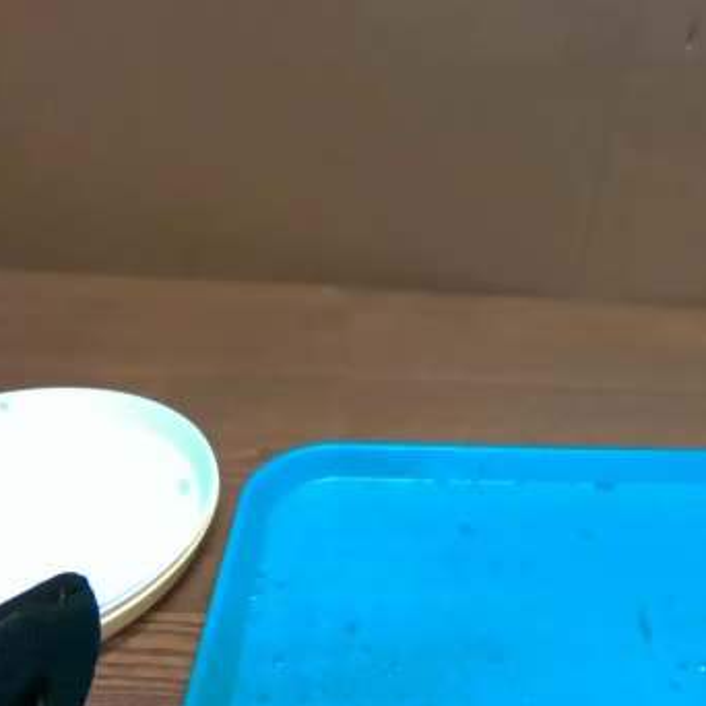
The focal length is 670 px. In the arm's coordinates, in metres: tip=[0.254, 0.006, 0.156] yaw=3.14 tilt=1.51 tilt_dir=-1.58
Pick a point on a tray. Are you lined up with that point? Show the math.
Tray: pixel (477, 591)
Where the gripper would land, going straight down: below the image
Gap right in the image ~ 0.038 m
Gap up in the image ~ 0.153 m
Image right, in the arm's axes = (cos(yaw), sin(yaw)) = (cos(3.14), sin(3.14)) = (-1.000, 0.002)
Image up, in the arm's axes = (-sin(yaw), cos(yaw)) = (-0.002, -1.000)
Move = gap right * image right + gap up * image up = 0.038 * (-1.000, 0.002) + 0.153 * (-0.002, -1.000) = (-0.038, -0.153) m
New position = tip + move = (0.254, 0.006) + (-0.038, -0.153) = (0.216, -0.147) m
Length of the move = sqrt((-0.038)**2 + (-0.153)**2) = 0.158 m
Lined up (within 0.02 m)? 0.158 >= 0.02, so no
